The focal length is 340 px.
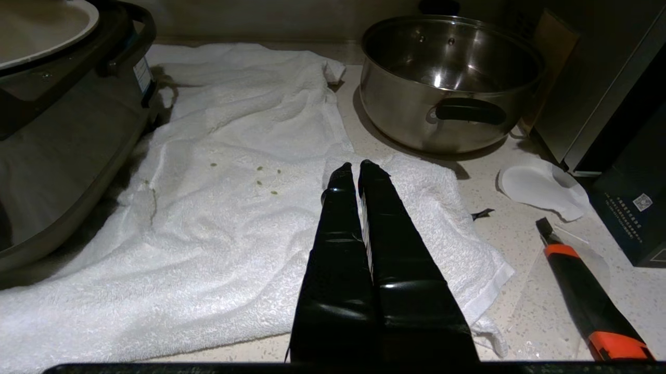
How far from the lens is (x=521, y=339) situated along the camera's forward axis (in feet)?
1.011

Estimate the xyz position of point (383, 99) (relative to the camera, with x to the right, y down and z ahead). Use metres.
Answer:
(0.063, -0.121, 0.449)

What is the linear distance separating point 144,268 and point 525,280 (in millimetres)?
389

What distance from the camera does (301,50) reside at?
2.030ft

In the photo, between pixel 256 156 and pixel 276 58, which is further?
pixel 276 58

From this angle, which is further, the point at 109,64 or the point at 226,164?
the point at 226,164

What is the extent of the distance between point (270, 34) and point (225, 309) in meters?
0.541

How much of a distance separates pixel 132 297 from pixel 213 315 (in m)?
0.080

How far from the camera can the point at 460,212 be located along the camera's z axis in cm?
32.9

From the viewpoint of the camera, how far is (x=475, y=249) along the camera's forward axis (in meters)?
0.313

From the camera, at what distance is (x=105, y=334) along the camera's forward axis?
290 millimetres

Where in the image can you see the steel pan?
(447,83)

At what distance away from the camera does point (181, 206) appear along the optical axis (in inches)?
15.16

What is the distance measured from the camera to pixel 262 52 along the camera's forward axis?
61.9 cm

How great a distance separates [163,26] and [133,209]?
453 millimetres

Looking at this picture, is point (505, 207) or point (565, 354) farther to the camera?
point (505, 207)

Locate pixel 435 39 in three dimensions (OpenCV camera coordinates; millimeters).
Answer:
(166, -251, 554)

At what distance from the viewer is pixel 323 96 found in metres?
0.552
